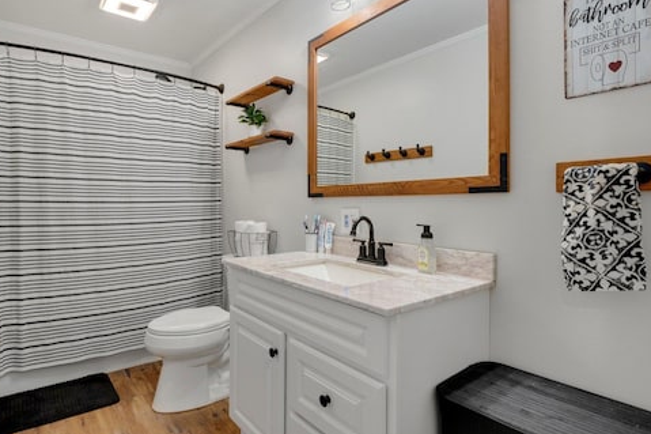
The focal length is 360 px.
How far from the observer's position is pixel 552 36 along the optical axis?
119cm

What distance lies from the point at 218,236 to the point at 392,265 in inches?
65.0

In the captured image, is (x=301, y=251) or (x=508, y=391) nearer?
(x=508, y=391)

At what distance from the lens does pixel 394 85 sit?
5.28 ft

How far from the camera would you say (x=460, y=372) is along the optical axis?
124 cm

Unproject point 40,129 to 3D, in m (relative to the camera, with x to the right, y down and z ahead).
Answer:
(-1.70, -0.52, 1.96)

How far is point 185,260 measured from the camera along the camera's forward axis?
261cm

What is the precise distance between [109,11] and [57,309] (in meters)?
1.96

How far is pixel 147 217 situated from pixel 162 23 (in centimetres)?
141

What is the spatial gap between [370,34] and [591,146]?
101 centimetres

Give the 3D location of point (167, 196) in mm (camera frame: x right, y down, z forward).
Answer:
(-1144, -149, 2505)

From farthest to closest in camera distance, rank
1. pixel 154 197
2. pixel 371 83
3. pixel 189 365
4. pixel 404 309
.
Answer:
pixel 154 197 > pixel 189 365 > pixel 371 83 > pixel 404 309

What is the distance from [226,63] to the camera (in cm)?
273

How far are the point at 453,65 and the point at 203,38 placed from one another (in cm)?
215

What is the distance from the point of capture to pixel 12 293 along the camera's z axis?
1.92 meters

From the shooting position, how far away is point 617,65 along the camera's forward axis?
1.09 m

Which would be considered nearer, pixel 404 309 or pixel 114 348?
pixel 404 309

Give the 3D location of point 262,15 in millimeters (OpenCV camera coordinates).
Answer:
(-424, -1343, 2334)

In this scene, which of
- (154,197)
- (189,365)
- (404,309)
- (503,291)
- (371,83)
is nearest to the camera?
(404,309)

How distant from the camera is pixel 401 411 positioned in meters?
1.05

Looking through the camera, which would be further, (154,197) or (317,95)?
(154,197)

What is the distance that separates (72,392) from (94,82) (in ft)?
6.30

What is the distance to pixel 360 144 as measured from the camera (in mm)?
1773
